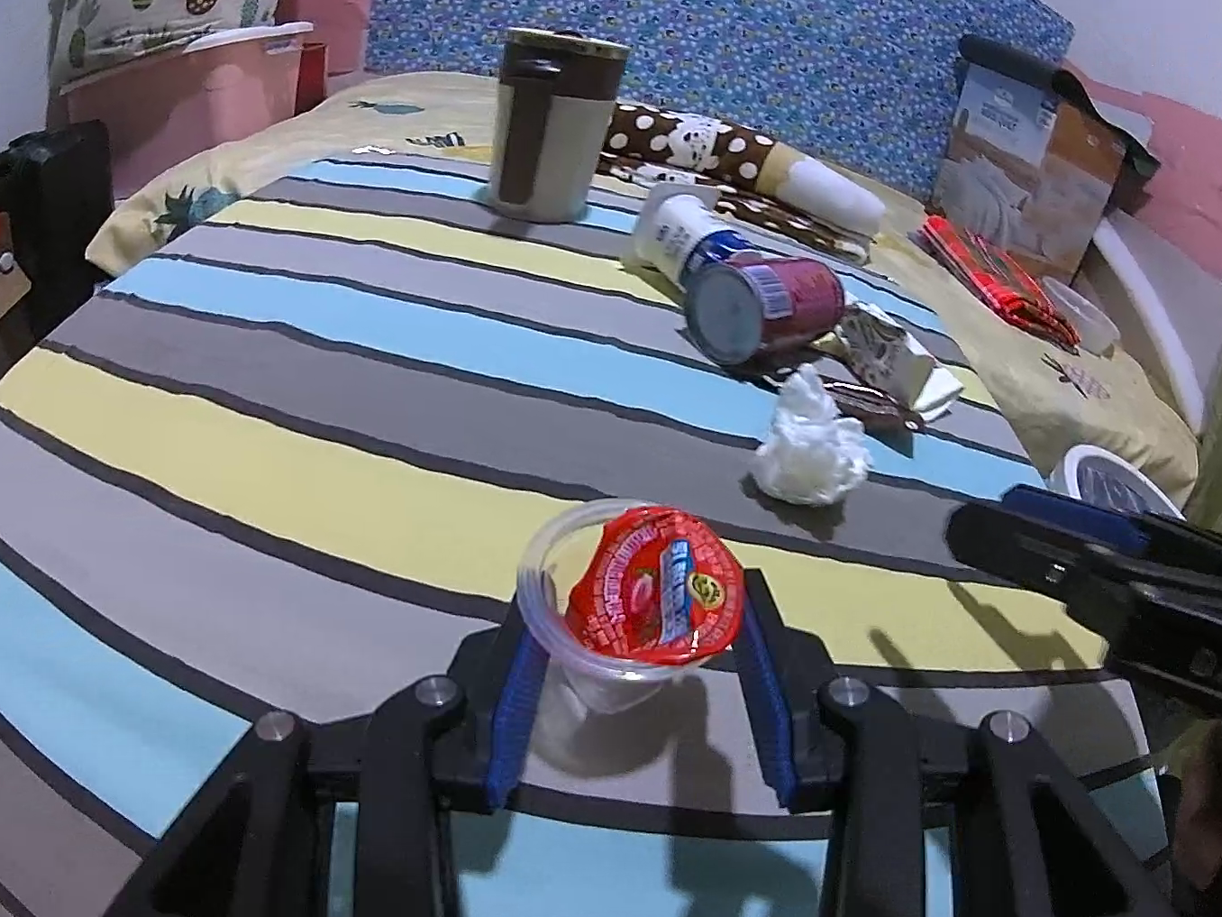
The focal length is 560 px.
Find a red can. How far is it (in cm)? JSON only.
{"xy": [748, 307], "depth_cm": 25.3}
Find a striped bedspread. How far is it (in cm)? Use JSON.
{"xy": [283, 466], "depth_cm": 16.2}
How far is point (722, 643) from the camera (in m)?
0.096
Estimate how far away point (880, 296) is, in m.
0.432
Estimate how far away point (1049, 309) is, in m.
0.777
